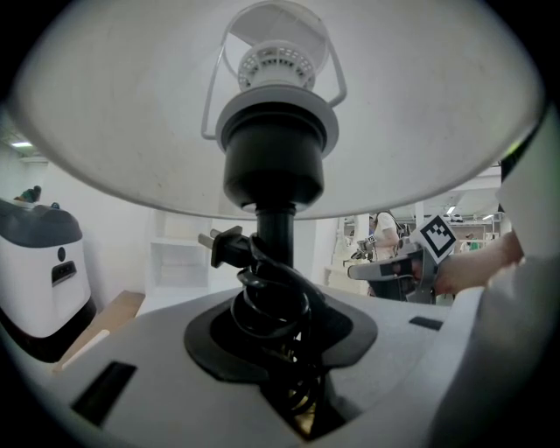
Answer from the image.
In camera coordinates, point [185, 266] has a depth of 26.4 inches.
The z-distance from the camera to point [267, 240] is 3.5 inches.
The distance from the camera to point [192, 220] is 28.2 inches.
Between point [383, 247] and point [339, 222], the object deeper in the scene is point [339, 222].
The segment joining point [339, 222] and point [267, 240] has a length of 66.5 inches.
